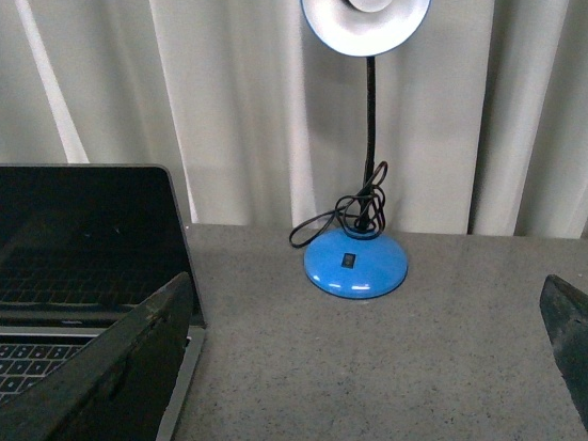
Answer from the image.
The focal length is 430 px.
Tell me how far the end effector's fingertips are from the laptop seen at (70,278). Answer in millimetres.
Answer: ~434 millimetres
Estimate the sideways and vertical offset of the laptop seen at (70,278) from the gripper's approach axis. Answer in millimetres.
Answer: 270 millimetres left / 226 millimetres down
